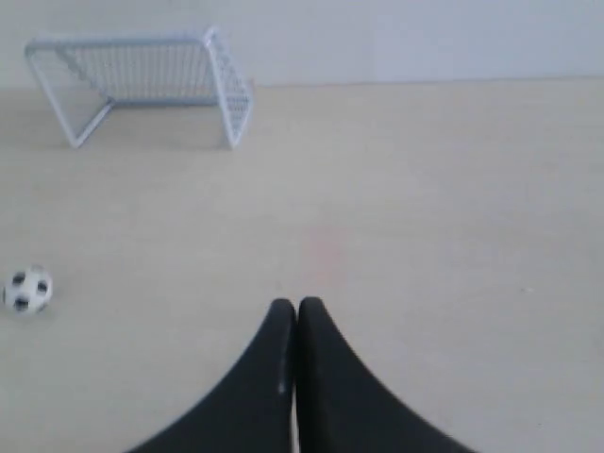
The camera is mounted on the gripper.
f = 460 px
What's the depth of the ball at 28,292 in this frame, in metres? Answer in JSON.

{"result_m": 0.395}

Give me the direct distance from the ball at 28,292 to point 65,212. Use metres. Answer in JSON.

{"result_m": 0.117}

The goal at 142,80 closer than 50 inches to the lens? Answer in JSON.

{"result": true}

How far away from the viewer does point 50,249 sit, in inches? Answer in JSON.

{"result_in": 17.8}

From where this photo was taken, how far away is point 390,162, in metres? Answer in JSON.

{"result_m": 0.485}

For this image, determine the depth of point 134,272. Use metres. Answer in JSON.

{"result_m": 0.418}

